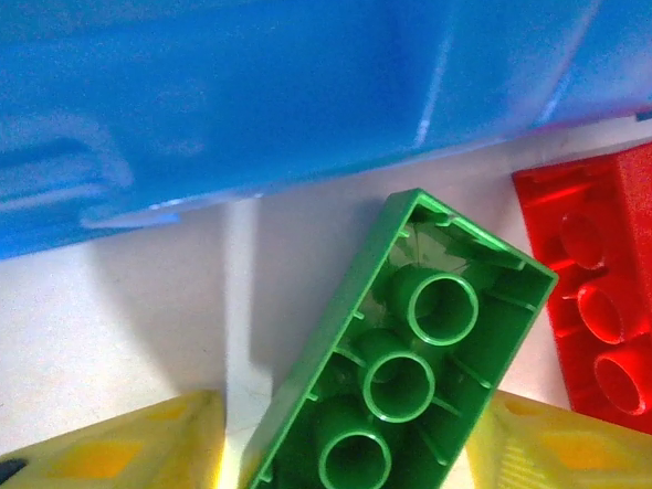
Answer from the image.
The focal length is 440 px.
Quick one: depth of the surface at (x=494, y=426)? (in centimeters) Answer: 7.7 cm.
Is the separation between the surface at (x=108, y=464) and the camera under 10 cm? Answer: Yes.
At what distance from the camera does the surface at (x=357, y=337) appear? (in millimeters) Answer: 85 mm.
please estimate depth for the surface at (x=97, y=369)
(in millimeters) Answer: 91 mm.
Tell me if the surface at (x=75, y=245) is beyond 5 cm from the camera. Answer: Yes.
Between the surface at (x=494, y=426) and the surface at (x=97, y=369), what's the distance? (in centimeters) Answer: 8.0 cm.
